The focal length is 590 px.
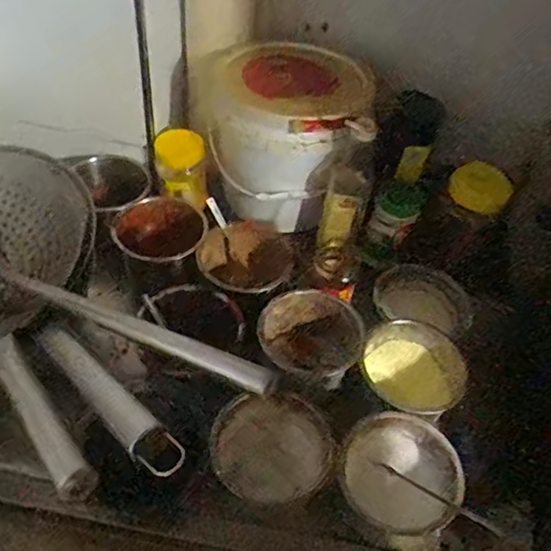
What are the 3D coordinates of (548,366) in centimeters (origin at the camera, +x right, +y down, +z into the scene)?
(34.6, 11.5, 74.3)

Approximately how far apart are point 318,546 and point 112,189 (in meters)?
0.618

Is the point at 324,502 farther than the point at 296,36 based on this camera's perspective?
No

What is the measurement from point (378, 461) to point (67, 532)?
372 millimetres

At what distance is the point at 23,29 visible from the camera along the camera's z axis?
862 mm

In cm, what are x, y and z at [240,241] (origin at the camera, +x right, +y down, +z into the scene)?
(-5.4, -5.3, 90.5)

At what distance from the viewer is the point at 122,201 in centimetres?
95.9

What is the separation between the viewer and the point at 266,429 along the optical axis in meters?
0.716

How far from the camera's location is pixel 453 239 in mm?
837

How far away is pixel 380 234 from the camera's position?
87.5cm

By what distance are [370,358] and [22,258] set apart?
47.4 cm

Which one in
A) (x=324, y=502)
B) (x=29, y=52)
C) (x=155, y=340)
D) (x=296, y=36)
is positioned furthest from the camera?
(x=296, y=36)

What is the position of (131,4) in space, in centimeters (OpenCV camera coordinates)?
(-19.1, -36.0, 77.8)

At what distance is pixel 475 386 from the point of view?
779 mm

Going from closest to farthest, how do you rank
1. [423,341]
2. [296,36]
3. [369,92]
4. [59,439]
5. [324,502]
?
1. [59,439]
2. [324,502]
3. [423,341]
4. [369,92]
5. [296,36]

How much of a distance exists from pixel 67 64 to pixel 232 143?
0.914ft

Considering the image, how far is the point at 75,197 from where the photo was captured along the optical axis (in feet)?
2.445

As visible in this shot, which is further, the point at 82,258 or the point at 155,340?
the point at 82,258

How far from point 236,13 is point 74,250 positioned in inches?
18.95

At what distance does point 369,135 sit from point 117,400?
18.88 inches

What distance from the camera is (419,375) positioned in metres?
0.800

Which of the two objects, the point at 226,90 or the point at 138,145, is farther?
the point at 138,145

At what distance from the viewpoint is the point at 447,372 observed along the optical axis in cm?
78.8
